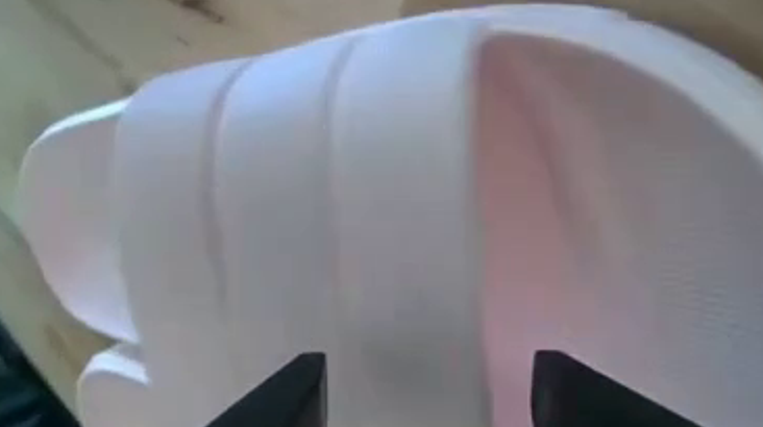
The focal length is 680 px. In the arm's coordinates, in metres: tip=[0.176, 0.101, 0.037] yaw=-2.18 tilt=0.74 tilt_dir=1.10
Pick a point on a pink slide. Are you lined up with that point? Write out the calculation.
Pink slide: at (428, 196)
Spot straight below the gripper: (546, 302)
Gap right in the image ≈ -0.009 m
Gap up in the image ≈ 0.028 m
Image right, in the arm's axes = (cos(yaw), sin(yaw)) = (cos(-2.18), sin(-2.18)) = (-0.572, -0.820)
Image up, in the arm's axes = (-sin(yaw), cos(yaw)) = (0.820, -0.572)
Move = gap right · image right + gap up · image up = -0.009 · (-0.572, -0.820) + 0.028 · (0.820, -0.572) = (0.028, -0.009) m
New position = tip + move = (0.176, 0.101) + (0.028, -0.009) = (0.204, 0.092) m
Distance to move = √(0.028² + (-0.009)²) = 0.029 m
Lined up (within 0.02 m)? 0.029 ≥ 0.02, so no
